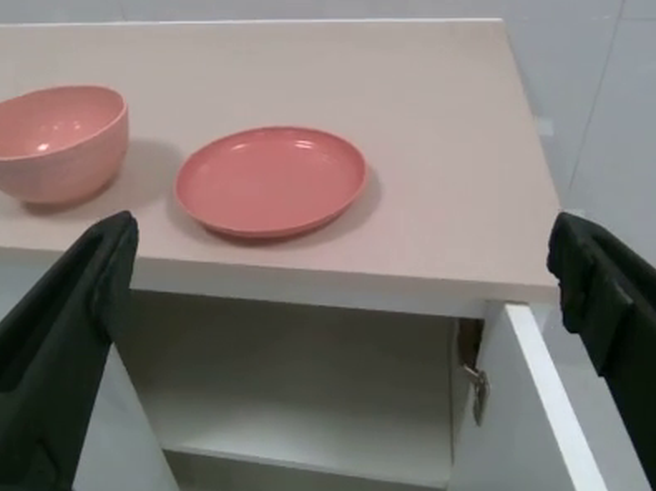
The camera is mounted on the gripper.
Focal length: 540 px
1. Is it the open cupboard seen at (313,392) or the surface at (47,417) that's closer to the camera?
surface at (47,417)
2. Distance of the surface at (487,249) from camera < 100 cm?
Yep
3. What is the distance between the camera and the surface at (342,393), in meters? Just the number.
0.746
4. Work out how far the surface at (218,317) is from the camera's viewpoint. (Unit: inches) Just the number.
33.5
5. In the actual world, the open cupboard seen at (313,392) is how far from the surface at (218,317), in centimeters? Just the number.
20.2
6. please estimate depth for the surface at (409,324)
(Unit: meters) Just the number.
0.823
